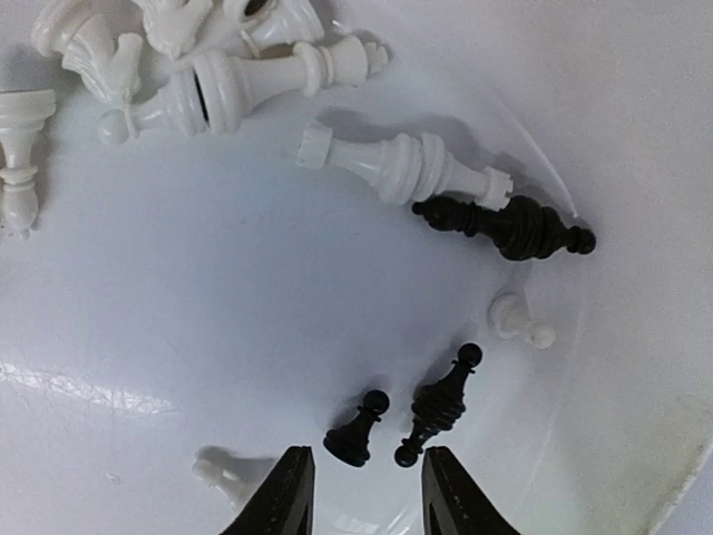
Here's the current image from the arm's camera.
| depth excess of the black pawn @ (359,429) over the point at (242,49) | 1.5 in |
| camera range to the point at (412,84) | 3.6 in |
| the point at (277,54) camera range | 3.0 in |
